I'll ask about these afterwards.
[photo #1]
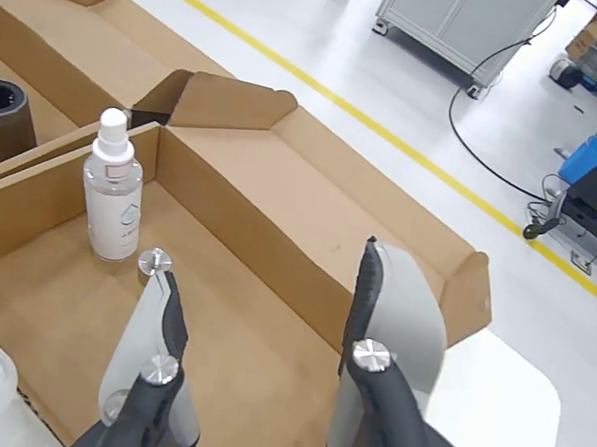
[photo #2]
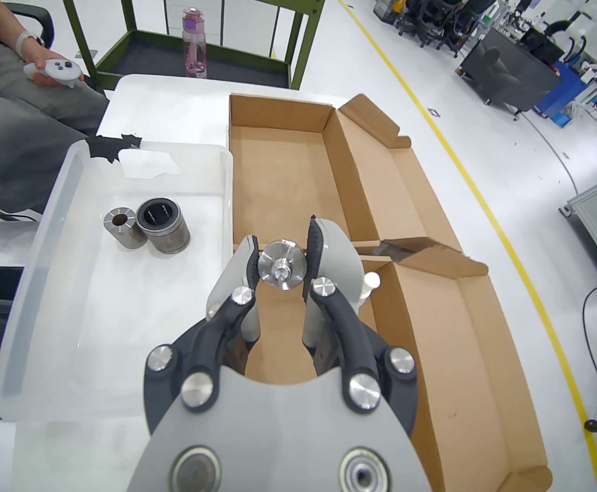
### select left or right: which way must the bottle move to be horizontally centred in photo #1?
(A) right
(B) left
A

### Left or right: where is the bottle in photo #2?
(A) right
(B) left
B

